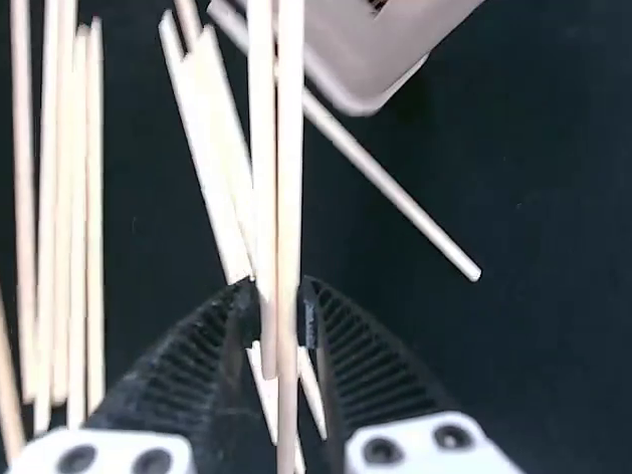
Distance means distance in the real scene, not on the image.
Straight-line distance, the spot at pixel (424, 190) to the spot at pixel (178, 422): 18.8 cm.
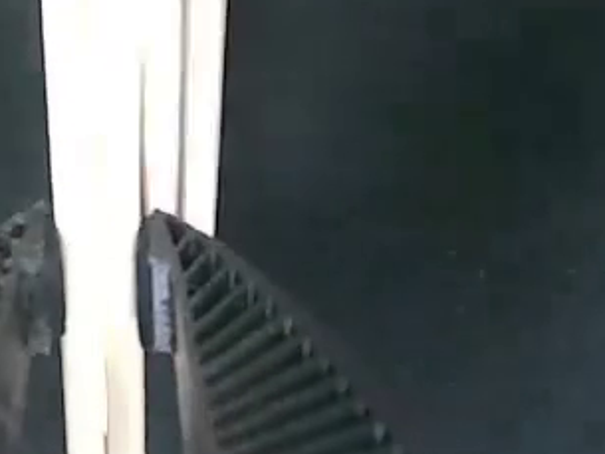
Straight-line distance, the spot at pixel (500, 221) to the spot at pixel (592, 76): 3.4 cm.
